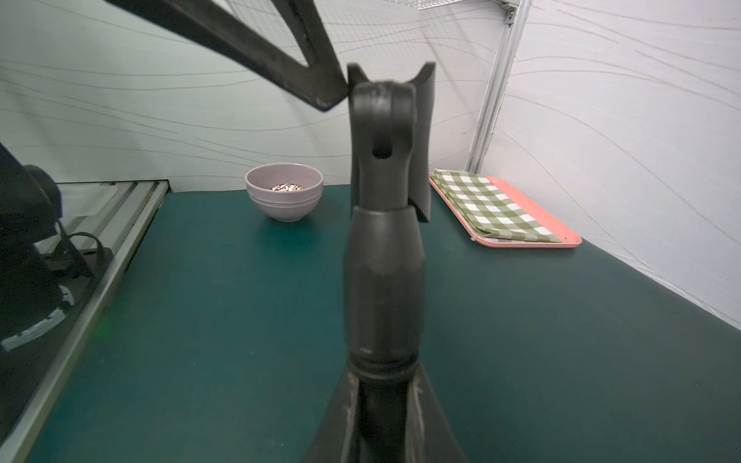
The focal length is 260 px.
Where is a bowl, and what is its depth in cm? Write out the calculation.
Location: (286, 206)
Edges: (248, 192), (322, 192)
Size in the image = 322 − 248 = 74 px
Real size ≈ 10.9 cm
Depth = focal length × real size / size in the image = 260 × 10.9 / 74 = 38.3 cm
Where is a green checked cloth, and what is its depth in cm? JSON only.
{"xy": [487, 208], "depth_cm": 54.7}
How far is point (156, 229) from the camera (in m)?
0.376
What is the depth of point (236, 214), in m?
0.437
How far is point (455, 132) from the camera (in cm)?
68.3
